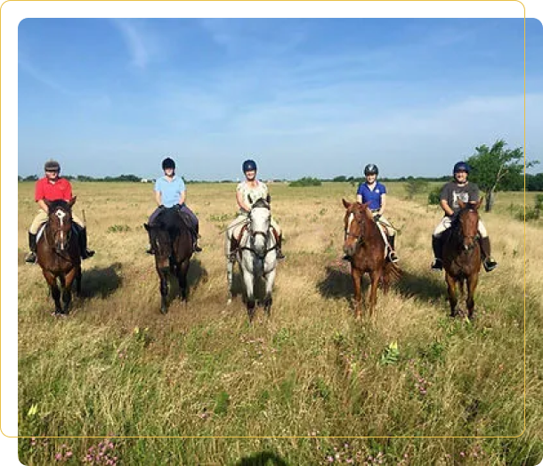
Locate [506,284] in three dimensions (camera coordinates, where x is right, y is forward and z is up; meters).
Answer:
(6.26, 8.64, -1.37)

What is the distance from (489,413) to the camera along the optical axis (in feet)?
13.4

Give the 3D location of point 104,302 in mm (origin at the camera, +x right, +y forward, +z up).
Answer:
(-3960, 7715, -1647)

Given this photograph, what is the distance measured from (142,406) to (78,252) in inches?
203

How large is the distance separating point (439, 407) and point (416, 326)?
7.72ft

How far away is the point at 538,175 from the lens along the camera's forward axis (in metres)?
73.0

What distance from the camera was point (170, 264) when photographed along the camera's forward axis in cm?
840

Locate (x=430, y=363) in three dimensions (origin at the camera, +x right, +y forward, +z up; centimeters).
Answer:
(249, 511, -205)

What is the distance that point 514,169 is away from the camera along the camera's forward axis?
3975 cm

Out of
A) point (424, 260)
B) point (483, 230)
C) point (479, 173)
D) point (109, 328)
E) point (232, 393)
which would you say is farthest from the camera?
point (479, 173)

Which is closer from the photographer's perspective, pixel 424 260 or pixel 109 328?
pixel 109 328

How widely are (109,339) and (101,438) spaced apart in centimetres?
214

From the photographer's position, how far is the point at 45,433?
145 inches

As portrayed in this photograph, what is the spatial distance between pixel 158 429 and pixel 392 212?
1111 inches

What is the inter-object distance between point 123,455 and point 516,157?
49.3m

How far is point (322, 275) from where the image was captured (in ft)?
33.3

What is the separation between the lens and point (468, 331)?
6.33 m

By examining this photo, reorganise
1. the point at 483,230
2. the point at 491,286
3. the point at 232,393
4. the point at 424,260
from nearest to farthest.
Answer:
1. the point at 232,393
2. the point at 483,230
3. the point at 491,286
4. the point at 424,260

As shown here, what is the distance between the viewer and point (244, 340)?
579cm

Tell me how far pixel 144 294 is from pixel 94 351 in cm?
355

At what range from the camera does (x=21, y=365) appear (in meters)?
4.51

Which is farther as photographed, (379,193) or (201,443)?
(379,193)
